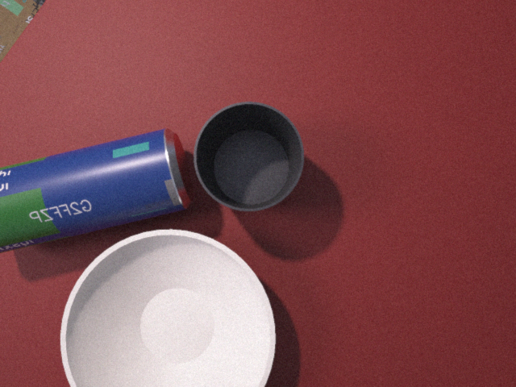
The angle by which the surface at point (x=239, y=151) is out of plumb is 90 degrees.
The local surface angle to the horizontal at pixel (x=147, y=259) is 38 degrees.
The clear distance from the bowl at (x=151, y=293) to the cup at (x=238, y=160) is 2.3 centimeters.
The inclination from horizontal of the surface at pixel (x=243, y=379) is 44 degrees.
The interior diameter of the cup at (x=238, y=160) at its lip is 6.1 centimeters.
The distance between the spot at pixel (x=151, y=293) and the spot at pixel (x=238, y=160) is 10.9 centimeters.
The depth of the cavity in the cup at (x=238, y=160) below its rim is 5.3 centimeters.
